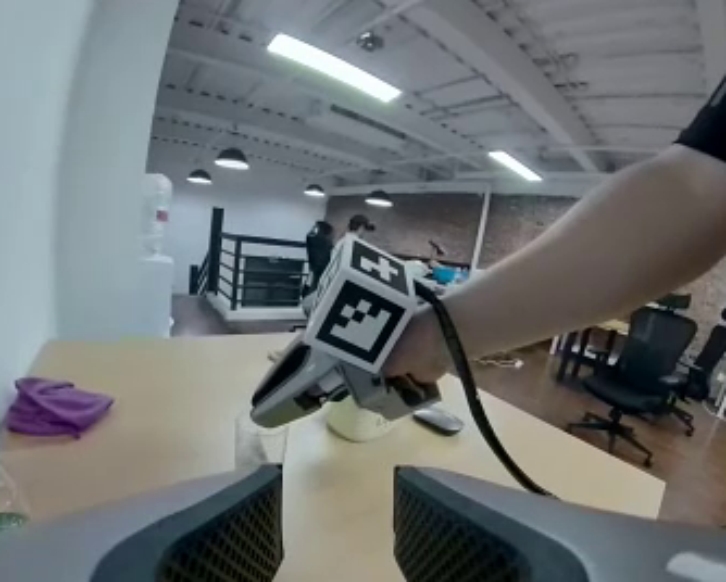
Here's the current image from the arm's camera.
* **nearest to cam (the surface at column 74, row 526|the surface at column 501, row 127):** the surface at column 74, row 526
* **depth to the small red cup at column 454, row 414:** no small red cup in this image
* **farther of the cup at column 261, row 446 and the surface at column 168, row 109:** the surface at column 168, row 109
